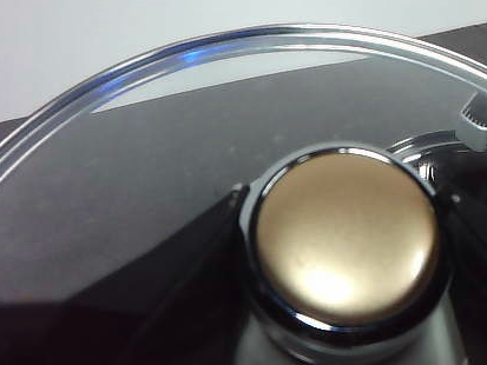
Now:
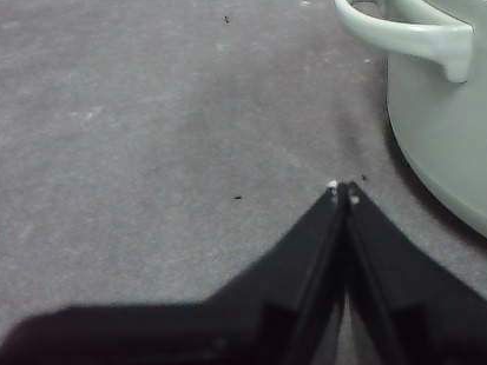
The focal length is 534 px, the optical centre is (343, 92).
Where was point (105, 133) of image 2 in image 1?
hidden
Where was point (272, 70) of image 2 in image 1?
hidden
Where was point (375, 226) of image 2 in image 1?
on the gripper
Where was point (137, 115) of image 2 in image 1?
hidden
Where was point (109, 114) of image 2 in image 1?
hidden
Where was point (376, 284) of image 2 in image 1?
on the gripper
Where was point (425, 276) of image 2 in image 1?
on the gripper
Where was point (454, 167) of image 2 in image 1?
out of view
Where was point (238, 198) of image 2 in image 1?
out of view
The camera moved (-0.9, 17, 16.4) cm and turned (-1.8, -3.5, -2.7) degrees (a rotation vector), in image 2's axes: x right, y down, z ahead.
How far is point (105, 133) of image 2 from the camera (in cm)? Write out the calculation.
Match in image 1: hidden, so can't triangulate
Depth ≈ 36.0 cm
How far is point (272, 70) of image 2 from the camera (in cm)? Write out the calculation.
Match in image 1: hidden, so can't triangulate
Depth ≈ 41.7 cm
